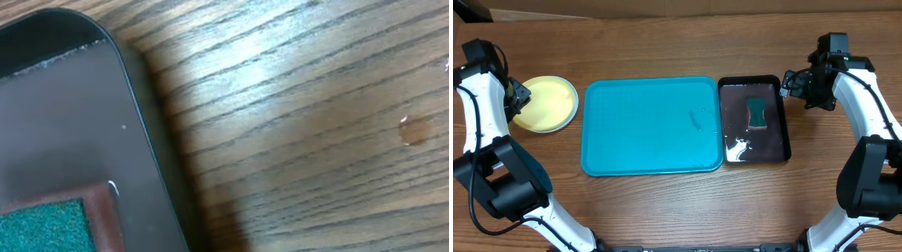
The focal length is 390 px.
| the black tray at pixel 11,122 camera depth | 19.0 centimetres |
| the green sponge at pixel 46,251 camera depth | 16.4 centimetres |
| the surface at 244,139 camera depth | 17.5 centimetres |
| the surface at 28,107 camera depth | 18.8 centimetres |
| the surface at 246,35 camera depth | 16.8 centimetres |
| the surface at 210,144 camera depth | 17.8 centimetres |
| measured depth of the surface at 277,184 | 17.5 centimetres |
